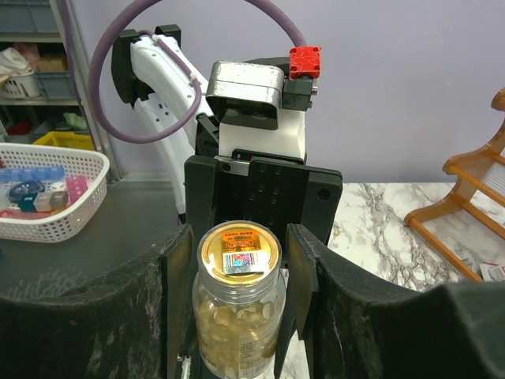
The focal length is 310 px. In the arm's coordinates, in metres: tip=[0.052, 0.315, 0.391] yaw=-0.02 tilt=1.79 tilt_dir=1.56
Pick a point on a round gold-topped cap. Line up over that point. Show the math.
Round gold-topped cap: at (239, 252)
Spot straight below the gripper: (239, 234)
Error right in the picture ≈ 0.000 m
Error up in the picture ≈ -0.011 m
Picture right, in the arm's axes = (cos(yaw), sin(yaw)) = (cos(-0.02), sin(-0.02)) = (1.000, -0.020)
Picture up, in the arm's axes = (-sin(yaw), cos(yaw)) = (0.020, 1.000)
Move = error right × picture right + error up × picture up = 0.000 × (1.000, -0.020) + (-0.011) × (0.020, 1.000) = (0.000, -0.011) m
Target = tip + move = (0.052, 0.315) + (0.000, -0.011) = (0.052, 0.304) m
Distance to move = √(0.000² + (-0.011)²) = 0.011 m
Lined up before moving (within 0.02 m)? 0.011 < 0.02, so yes
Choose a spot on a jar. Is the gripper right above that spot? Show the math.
Jar: at (239, 287)
Spot straight below the gripper: (239, 234)
Error right in the picture ≈ 0.001 m
Error up in the picture ≈ -0.028 m
Picture right, in the arm's axes = (cos(yaw), sin(yaw)) = (cos(-0.02), sin(-0.02)) = (1.000, -0.020)
Picture up, in the arm's axes = (-sin(yaw), cos(yaw)) = (0.020, 1.000)
Move = error right × picture right + error up × picture up = 0.001 × (1.000, -0.020) + (-0.028) × (0.020, 1.000) = (0.000, -0.028) m
Target = tip + move = (0.052, 0.315) + (0.000, -0.028) = (0.052, 0.287) m
Distance to move = √(0.000² + (-0.028)²) = 0.028 m
Lined up (within 0.02 m)? 0.028 ≥ 0.02, so no
